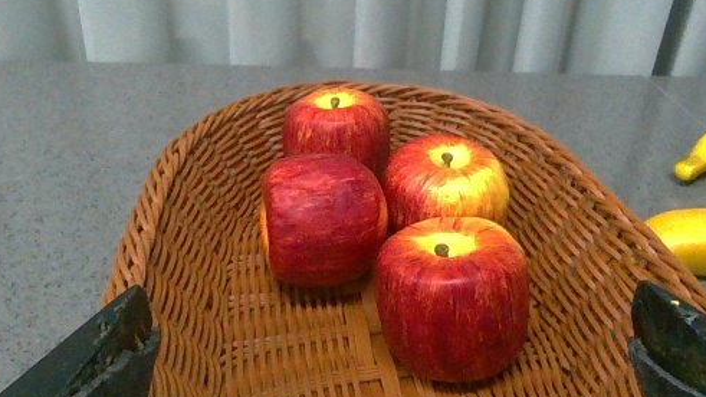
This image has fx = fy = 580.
Input: Determine whether the red apple seen at (452, 288) is narrower than 10 cm.
Output: yep
